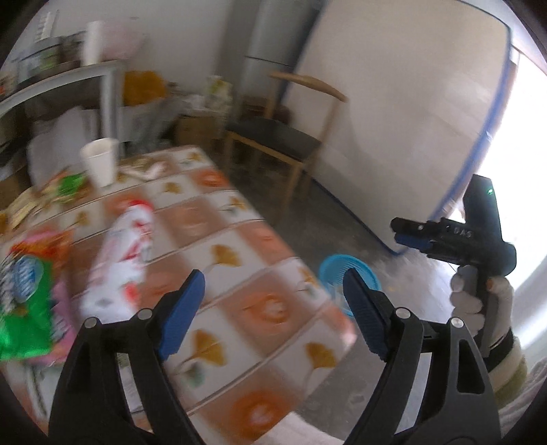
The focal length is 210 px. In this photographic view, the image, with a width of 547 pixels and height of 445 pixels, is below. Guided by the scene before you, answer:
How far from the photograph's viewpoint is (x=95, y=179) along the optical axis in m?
0.307

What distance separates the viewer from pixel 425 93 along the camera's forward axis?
794 millimetres

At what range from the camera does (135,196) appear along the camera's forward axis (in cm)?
33.5

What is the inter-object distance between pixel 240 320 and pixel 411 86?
1.350 meters

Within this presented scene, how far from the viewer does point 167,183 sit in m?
0.386

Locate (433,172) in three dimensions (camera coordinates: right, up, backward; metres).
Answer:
(0.866, 0.250, -0.891)

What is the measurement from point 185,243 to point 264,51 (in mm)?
1679

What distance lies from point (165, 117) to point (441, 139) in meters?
1.613

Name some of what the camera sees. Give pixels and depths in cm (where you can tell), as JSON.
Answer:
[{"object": "wooden chair", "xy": [280, 140], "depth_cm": 90.0}, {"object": "leaning mattress", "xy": [403, 113], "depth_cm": 93.4}, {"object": "white shelf", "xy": [61, 78]}, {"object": "table", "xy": [239, 246], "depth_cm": 31.9}, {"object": "white paper cup", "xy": [99, 161], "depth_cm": 28.4}]

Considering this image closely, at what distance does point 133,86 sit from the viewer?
106.9 cm

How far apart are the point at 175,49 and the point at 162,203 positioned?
6.344 feet

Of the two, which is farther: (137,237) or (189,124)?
(189,124)

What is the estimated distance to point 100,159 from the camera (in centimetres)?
28.2

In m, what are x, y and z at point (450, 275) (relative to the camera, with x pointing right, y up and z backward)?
(1.382, -0.448, -1.179)

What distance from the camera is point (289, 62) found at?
1456mm

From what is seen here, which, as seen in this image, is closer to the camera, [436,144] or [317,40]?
[436,144]

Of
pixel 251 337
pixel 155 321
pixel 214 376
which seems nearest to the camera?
pixel 155 321

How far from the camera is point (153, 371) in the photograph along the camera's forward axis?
4.4 cm
